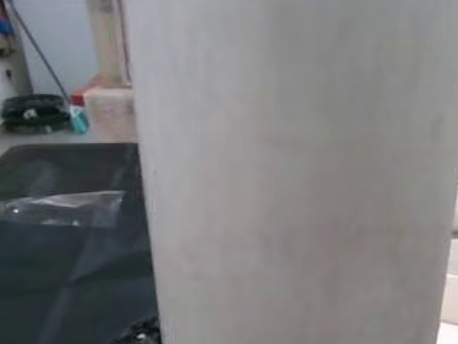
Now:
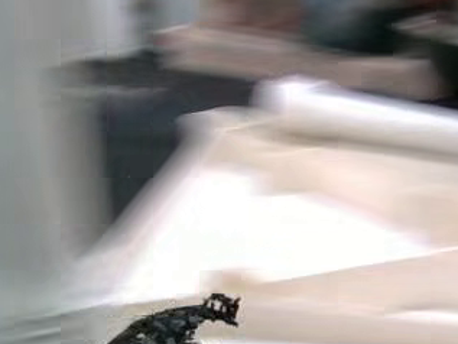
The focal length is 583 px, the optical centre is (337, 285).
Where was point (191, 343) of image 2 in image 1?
on the gripper
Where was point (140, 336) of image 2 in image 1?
on the gripper
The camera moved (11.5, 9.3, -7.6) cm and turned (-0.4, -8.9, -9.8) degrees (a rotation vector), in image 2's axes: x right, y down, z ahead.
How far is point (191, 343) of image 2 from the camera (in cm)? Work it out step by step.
Match in image 1: it moves with the camera, so can't triangulate
Depth ≈ 9.1 cm
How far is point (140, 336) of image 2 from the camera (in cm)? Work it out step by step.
Match in image 1: it moves with the camera, so can't triangulate
Depth ≈ 8.3 cm
